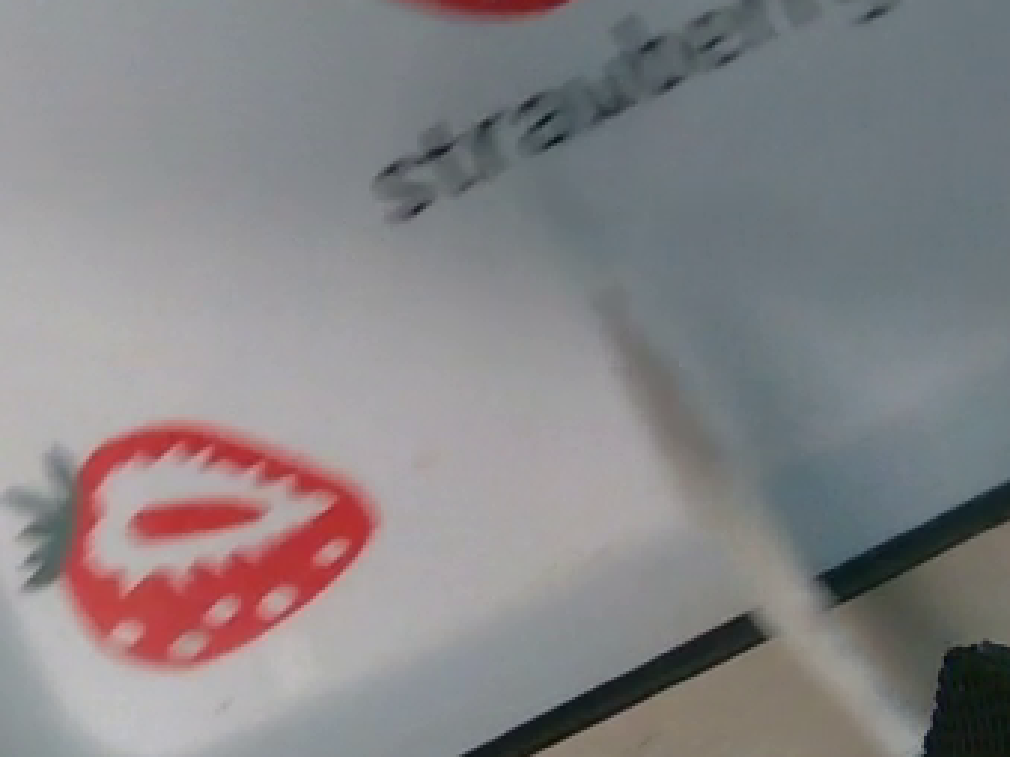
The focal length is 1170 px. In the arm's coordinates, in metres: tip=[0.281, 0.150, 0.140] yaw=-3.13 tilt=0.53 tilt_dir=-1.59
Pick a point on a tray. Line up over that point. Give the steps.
Tray: pixel (138, 52)
Going straight down, the gripper lands at: (357, 513)
Offset right in the picture ≈ -0.041 m
Offset up in the picture ≈ 0.090 m
Picture right, in the arm's axes = (cos(yaw), sin(yaw)) = (cos(-3.13), sin(-3.13)) = (-1.000, -0.012)
Picture up, in the arm's axes = (-sin(yaw), cos(yaw)) = (0.012, -1.000)
Move = offset right * picture right + offset up * picture up = -0.041 * (-1.000, -0.012) + 0.090 * (0.012, -1.000) = (0.042, -0.090) m
New position = tip + move = (0.281, 0.150) + (0.042, -0.090) = (0.323, 0.060) m
Distance to move = sqrt(0.042^2 + (-0.090)^2) = 0.099 m
Lined up to begin with (within 0.02 m)? 0.099 >= 0.02, so no
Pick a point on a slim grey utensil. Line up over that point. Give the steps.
Slim grey utensil: pixel (707, 469)
Going straight down, the gripper lands at: (357, 513)
Offset right in the picture ≈ 0.069 m
Offset up in the picture ≈ 0.008 m
Picture right, in the arm's axes = (cos(yaw), sin(yaw)) = (cos(-3.13), sin(-3.13)) = (-1.000, -0.012)
Picture up, in the arm's axes = (-sin(yaw), cos(yaw)) = (0.012, -1.000)
Move = offset right * picture right + offset up * picture up = 0.069 * (-1.000, -0.012) + 0.008 * (0.012, -1.000) = (-0.069, -0.009) m
New position = tip + move = (0.281, 0.150) + (-0.069, -0.009) = (0.212, 0.141) m
Distance to move = sqrt((-0.069)^2 + (-0.009)^2) = 0.070 m
Lined up to begin with (within 0.02 m)? 0.070 >= 0.02, so no
